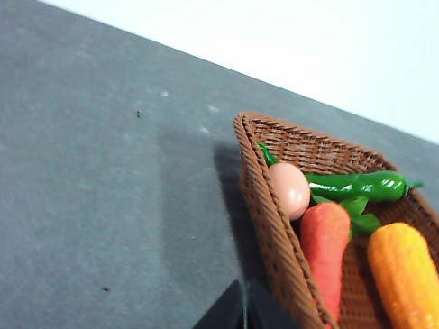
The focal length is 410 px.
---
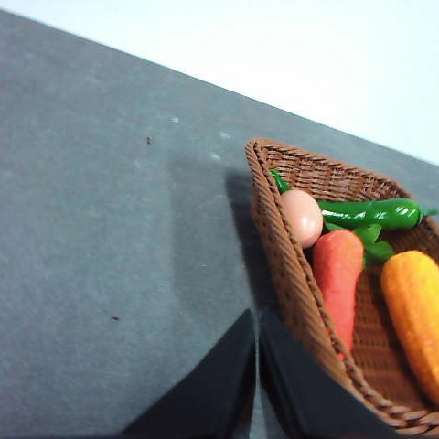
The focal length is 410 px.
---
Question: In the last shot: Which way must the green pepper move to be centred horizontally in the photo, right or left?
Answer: left

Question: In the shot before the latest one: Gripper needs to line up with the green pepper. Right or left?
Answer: right

